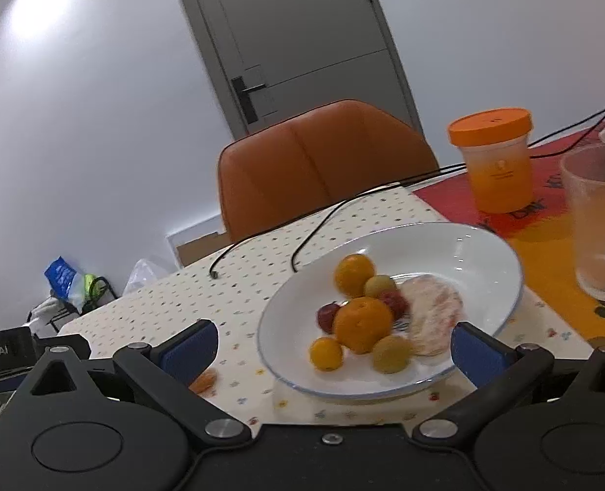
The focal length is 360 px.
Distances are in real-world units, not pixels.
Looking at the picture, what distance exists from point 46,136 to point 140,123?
601mm

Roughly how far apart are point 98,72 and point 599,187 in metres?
1.985

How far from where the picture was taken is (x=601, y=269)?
0.629ft

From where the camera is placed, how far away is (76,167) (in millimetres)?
1643

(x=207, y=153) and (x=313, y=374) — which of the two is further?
(x=207, y=153)

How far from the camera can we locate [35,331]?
1.690 meters

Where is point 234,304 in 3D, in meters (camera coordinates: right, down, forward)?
(-0.081, 0.069, 0.422)

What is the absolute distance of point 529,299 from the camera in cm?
23.5

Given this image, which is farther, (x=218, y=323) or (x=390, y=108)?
(x=390, y=108)

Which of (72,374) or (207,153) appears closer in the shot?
(72,374)

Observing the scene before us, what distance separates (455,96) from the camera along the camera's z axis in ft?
4.057

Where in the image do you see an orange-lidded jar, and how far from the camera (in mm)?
(493, 158), 347 mm

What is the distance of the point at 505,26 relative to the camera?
0.747m

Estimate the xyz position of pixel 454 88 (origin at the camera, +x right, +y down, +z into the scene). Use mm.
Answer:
(570, -601, 1210)

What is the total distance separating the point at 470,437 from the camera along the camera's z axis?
5.3 cm

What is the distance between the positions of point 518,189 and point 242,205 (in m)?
0.468

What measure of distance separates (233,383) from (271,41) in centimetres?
163.0

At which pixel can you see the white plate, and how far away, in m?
[469, 256], 0.283 m

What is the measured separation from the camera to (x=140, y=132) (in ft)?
5.317
